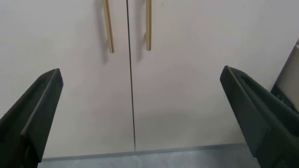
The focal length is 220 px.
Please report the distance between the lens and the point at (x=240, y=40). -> around 51.9 cm
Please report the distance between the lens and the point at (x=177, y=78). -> around 56.8 cm
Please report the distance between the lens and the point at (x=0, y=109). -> around 53.4 cm
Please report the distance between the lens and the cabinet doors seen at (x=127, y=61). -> around 50.7 cm
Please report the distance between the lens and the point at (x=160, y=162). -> around 84.9 cm
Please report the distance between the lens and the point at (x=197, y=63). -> around 54.5 cm
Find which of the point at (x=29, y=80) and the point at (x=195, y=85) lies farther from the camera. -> the point at (x=195, y=85)
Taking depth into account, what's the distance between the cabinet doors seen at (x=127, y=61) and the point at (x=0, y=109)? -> around 37.1 cm
